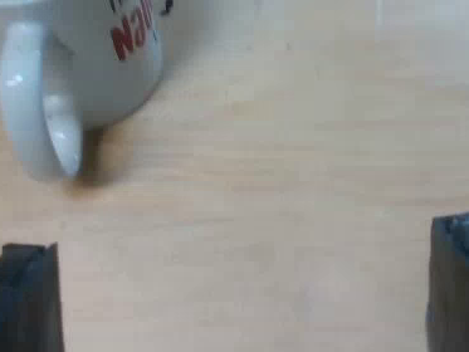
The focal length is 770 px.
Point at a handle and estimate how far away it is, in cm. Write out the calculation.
Position in the image: (35, 97)
Endpoints: (25, 23), (50, 179)
Span in pixels = √((50 - 25)² + (179 - 23)²) = 158 px
Real span ≈ 6.4 cm
Depth = focal length × real span / span in pixels = 770 × 6.4 / 158 = 31.2 cm
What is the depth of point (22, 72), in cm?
28.9
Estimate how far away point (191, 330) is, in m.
0.309
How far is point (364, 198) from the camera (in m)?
0.335
